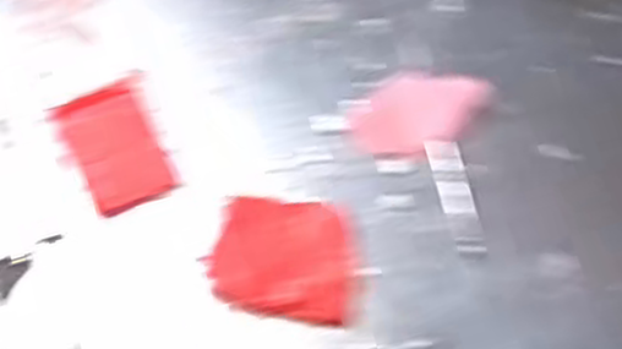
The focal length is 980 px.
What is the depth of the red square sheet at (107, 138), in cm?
38.0
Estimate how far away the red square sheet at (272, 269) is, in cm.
35.0
